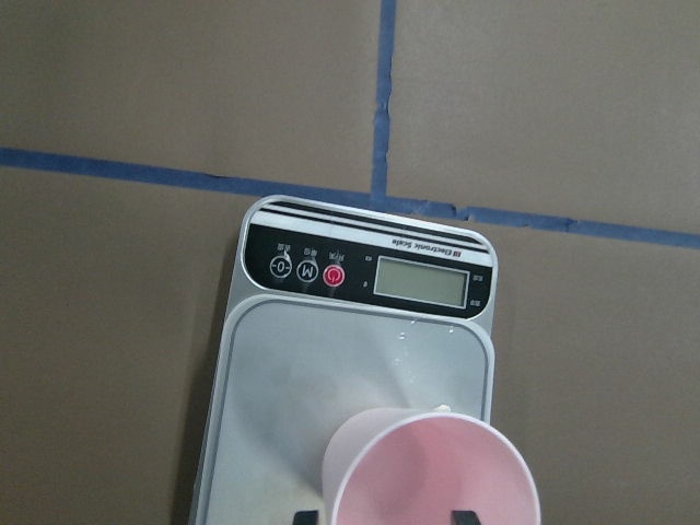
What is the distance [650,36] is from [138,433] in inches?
16.60

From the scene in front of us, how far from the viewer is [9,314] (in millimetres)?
262

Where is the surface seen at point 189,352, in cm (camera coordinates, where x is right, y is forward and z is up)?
(-8.8, 27.7, -4.8)

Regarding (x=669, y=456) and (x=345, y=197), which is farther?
(x=669, y=456)

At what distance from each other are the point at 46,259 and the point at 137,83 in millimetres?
109

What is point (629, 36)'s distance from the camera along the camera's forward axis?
1.171ft

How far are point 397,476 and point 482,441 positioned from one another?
6.7 centimetres

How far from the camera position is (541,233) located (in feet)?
1.072

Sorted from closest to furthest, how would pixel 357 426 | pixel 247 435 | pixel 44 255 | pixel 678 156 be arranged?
1. pixel 357 426
2. pixel 247 435
3. pixel 44 255
4. pixel 678 156

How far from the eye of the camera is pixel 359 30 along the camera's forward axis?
12.50 inches

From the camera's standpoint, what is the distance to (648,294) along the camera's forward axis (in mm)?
337

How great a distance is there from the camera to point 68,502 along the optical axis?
25.8 cm

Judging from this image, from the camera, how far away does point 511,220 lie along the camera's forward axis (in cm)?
32.4

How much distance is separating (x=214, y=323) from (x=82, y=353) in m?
0.069

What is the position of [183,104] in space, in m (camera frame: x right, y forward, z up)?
(-0.096, 0.292, 0.092)

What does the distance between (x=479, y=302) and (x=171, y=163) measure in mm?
192

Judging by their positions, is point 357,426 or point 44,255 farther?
point 44,255

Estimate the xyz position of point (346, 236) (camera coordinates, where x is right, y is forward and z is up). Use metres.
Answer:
(-0.002, 0.282, 0.016)

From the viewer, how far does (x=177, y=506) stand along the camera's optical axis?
0.879 feet

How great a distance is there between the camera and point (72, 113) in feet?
0.917

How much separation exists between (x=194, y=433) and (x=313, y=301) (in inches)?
3.83

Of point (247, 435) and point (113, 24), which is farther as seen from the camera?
point (113, 24)

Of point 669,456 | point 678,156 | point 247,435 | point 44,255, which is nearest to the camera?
point 247,435
